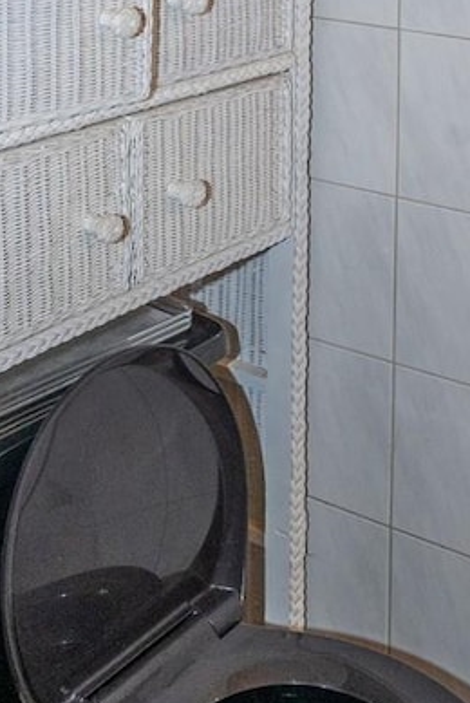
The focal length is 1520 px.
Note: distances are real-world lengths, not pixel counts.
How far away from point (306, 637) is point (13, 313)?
53 cm

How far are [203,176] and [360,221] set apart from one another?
32cm

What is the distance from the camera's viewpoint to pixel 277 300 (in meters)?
2.02

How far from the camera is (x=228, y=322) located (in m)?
2.11

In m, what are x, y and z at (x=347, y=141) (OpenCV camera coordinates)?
(0.15, -0.28, 2.00)

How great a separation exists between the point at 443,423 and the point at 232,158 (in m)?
0.47

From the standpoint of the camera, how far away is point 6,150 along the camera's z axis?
1.49 m

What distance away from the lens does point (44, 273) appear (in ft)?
5.14

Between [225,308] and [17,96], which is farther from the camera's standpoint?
[225,308]

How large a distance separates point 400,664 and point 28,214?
656 millimetres

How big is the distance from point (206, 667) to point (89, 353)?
1.23ft

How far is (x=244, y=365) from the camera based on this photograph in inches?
82.6

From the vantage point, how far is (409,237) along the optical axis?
1.97 metres

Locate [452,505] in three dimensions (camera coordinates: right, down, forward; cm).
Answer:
(29, 20, 203)

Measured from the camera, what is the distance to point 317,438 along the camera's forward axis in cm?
214

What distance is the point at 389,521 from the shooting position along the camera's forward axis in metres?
2.10

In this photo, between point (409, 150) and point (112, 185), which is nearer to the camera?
point (112, 185)

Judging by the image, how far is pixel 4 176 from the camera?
1.49 meters

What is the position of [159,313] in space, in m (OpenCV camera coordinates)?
(-0.09, -0.05, 1.82)

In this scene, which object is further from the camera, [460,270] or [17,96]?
[460,270]

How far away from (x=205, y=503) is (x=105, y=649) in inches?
8.3
